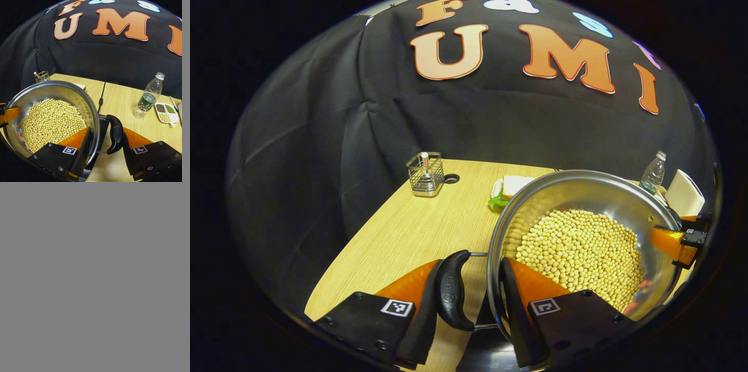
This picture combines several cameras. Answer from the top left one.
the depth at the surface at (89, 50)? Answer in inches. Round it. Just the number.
20

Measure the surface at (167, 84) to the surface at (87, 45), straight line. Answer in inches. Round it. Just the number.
28

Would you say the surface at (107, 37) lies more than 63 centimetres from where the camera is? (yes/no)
no

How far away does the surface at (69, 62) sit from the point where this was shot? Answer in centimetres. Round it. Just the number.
62

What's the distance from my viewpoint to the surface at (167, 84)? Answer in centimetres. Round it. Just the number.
43

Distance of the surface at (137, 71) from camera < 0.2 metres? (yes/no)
no

